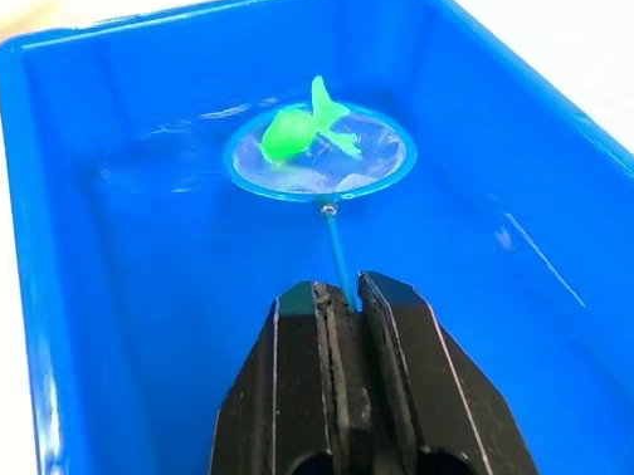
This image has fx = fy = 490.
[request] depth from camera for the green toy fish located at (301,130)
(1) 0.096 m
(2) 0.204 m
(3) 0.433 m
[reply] 2
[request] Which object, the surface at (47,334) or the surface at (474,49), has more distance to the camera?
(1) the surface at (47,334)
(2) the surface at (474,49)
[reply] 2
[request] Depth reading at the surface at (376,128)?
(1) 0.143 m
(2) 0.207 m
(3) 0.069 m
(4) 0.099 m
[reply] 2
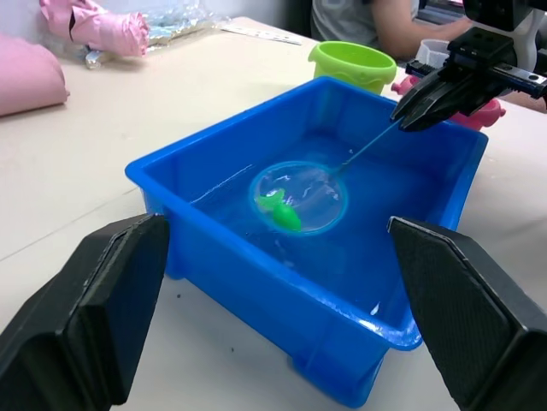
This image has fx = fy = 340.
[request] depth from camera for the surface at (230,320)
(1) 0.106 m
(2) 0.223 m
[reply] 2
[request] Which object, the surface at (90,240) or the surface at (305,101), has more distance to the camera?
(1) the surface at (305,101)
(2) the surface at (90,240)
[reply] 1
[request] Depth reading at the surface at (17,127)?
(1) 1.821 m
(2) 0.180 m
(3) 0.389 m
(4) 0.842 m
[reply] 3
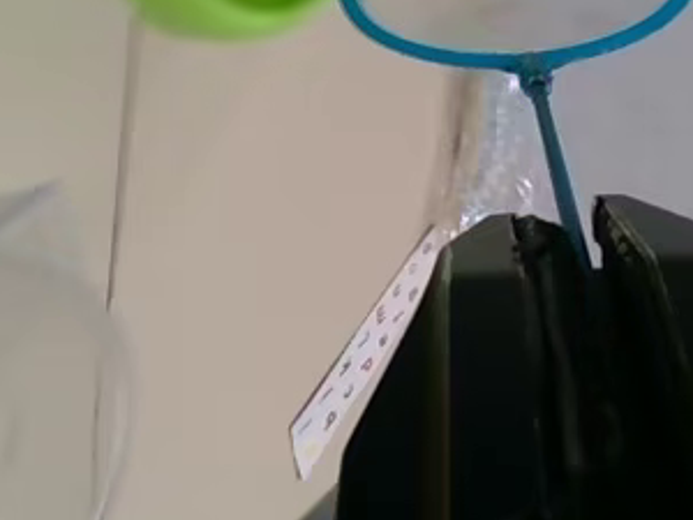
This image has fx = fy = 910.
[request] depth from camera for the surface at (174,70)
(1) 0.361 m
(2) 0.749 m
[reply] 1
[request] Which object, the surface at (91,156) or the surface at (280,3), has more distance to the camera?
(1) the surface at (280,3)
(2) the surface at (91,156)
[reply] 2
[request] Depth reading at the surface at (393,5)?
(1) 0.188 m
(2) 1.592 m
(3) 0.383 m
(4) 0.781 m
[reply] 1
